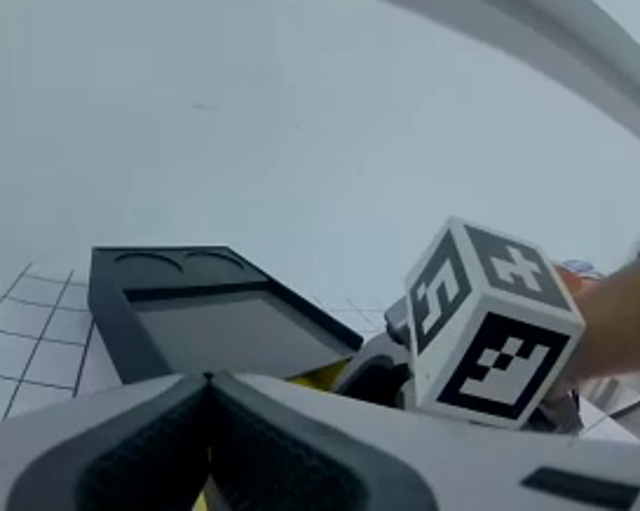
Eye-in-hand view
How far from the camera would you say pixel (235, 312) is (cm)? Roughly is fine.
37 cm
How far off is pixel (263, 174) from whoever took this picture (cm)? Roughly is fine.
65 cm
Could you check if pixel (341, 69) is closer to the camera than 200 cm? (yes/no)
yes
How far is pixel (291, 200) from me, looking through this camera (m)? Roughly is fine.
0.69 m
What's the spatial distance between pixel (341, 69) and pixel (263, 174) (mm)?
253 mm
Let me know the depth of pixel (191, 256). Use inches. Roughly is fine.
17 in
